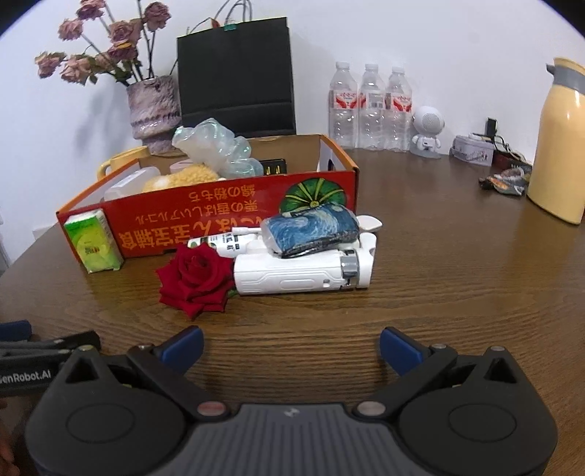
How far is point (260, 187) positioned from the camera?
0.729ft

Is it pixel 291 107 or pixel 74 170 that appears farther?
pixel 74 170

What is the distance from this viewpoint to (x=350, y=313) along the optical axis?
0.186m

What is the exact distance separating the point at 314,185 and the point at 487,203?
319 millimetres

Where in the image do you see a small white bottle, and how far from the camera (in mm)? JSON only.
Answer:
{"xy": [223, 244], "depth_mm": 225}

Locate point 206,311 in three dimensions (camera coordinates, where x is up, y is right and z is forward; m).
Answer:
(-0.035, -0.064, 0.192)

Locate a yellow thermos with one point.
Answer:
(559, 143)

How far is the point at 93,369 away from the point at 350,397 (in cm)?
12.5

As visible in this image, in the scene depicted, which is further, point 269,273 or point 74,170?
point 74,170

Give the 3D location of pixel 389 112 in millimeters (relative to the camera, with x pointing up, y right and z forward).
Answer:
(365, 232, 556)

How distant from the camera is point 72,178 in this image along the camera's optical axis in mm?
711

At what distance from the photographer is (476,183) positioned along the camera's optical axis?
429mm

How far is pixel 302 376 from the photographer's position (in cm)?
14.8

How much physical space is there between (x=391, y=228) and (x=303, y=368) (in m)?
0.193

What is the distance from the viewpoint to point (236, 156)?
0.311 meters

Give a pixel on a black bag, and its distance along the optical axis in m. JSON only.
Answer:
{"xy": [236, 73], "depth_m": 0.464}

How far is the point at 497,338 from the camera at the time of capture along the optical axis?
0.496 feet

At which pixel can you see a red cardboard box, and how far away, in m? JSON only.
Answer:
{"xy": [205, 216], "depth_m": 0.236}

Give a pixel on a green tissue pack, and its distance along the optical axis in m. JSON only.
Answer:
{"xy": [94, 244], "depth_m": 0.220}

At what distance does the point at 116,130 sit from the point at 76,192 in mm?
316

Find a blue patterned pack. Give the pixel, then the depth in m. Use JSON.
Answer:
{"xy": [313, 233], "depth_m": 0.192}

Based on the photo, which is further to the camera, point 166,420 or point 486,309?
point 486,309

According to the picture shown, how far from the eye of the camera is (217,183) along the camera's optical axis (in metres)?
0.217
